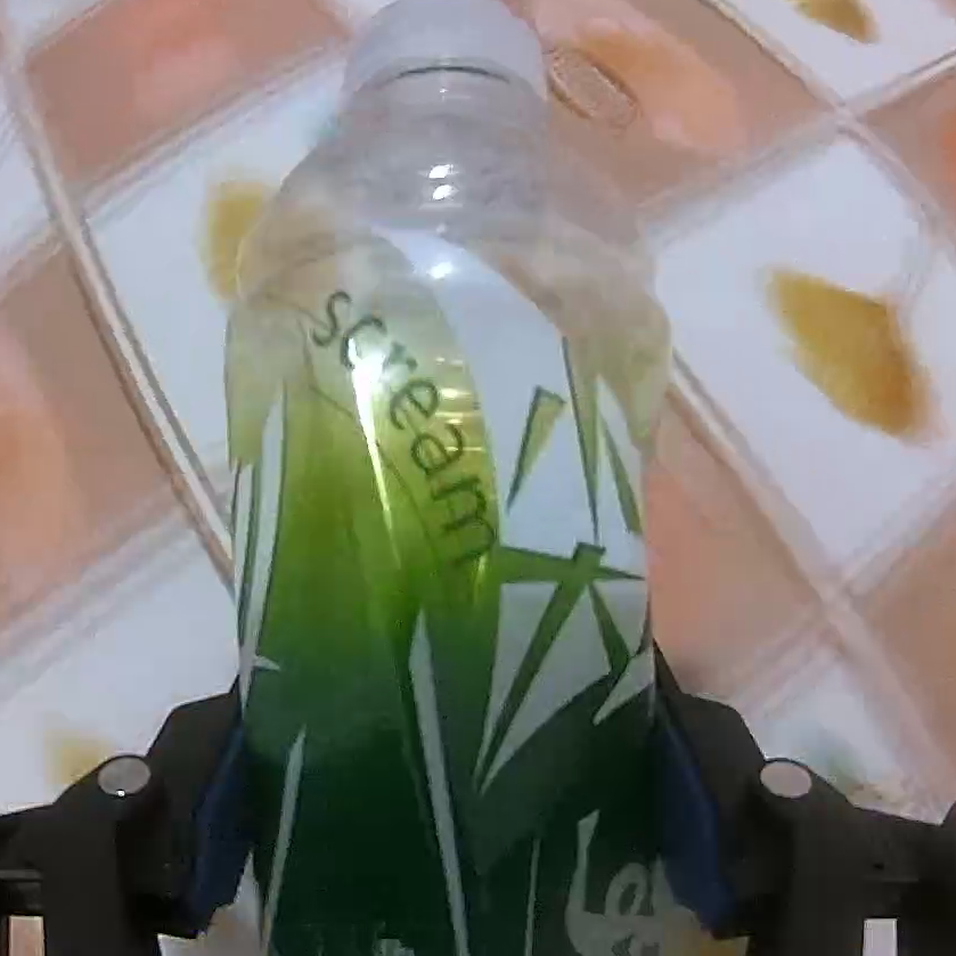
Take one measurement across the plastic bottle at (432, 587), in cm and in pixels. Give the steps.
Actual size ≈ 5.7 cm
Opposite edges: (237, 587), (645, 587)
Size in pixels = 645 - 237 = 408 px
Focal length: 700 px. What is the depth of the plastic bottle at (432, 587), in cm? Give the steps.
Depth = focal length × actual size / size in pixels = 700 × 5.7 / 408 = 9.8 cm
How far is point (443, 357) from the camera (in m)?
0.091
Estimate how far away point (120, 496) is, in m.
0.166
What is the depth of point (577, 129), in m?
0.175
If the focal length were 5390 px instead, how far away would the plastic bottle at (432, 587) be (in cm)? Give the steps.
Depth = focal length × actual size / size in pixels = 5390 × 5.7 / 408 = 75.3 cm
